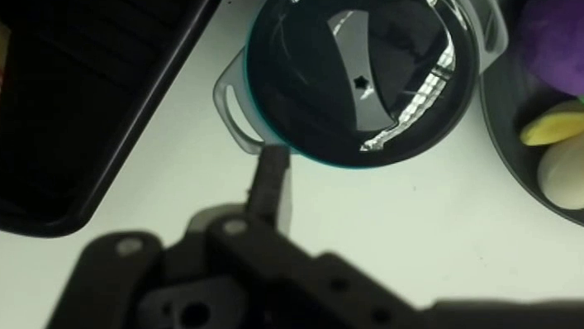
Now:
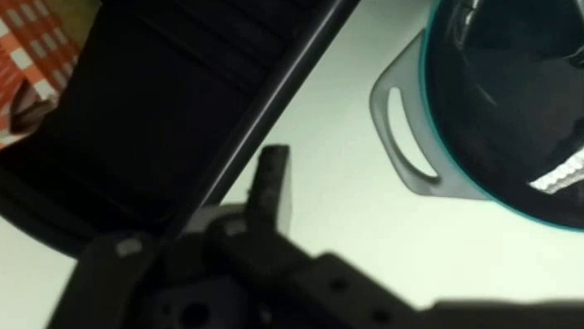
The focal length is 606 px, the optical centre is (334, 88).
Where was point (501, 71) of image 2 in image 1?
[293, 72]
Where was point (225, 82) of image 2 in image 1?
[113, 82]
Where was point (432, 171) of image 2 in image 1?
[260, 138]
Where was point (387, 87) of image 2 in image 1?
[224, 85]
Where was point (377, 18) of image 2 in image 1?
[225, 28]
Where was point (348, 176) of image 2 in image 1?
[215, 147]
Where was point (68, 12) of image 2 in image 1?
out of view
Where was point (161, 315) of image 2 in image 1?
on the gripper
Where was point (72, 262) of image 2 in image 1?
out of view
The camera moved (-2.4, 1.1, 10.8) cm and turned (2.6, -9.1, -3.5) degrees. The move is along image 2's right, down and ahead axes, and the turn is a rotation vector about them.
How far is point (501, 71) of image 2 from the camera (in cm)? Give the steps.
Match in image 1: (293, 72)
Lens distortion: small
With the camera's turn undone = (293, 72) rotated by (-2.6, 9.1, 3.5) degrees = (390, 100)
Parallax in x = 390 - 501 = -111 px
Pixels from centre = 390 - 334 = 56 px
Depth = (focal length * move right - pixels from centre * move ahead) / parallax = (606 * (-2.4) - 56 * 10.8) / (-111) = (-1454.4 - 604.8) / (-111) = -2059.2 / (-111) = 18.6 cm
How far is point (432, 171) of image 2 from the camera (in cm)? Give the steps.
Match in image 1: (260, 138)
Lens distortion: small
With the camera's turn undone = (260, 138) rotated by (-2.6, 9.1, 3.5) degrees = (353, 164)
Parallax in x = 353 - 432 = -79 px
Pixels from centre = 353 - 334 = 19 px
Depth = (focal length * move right - pixels from centre * move ahead) / parallax = (606 * (-2.4) - 19 * 10.8) / (-79) = (-1454.4 - 205.2) / (-79) = -1659.6 / (-79) = 21.0 cm
